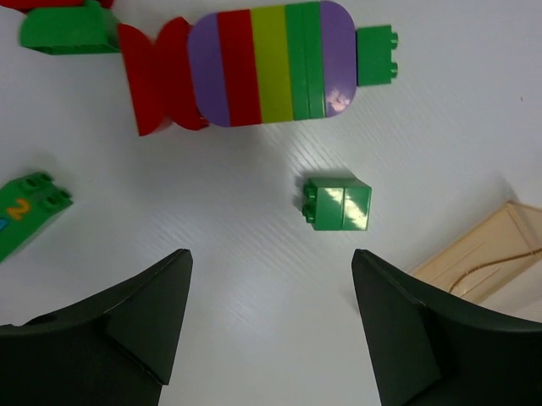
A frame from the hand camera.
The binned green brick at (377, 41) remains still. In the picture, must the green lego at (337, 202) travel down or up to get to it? up
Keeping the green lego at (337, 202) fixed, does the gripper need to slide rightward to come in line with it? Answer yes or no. yes
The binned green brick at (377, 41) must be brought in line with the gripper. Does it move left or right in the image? left
